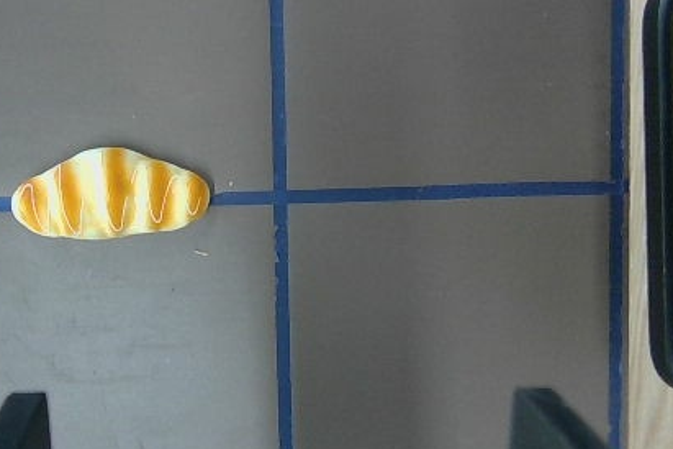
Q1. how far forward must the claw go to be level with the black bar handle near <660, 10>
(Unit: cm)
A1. Roughly 15.5 cm.

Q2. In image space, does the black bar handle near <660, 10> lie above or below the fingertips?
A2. The black bar handle near <660, 10> appears above the fingertips in the picture.

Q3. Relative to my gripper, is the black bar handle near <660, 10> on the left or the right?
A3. Right for the black bar handle near <660, 10>.

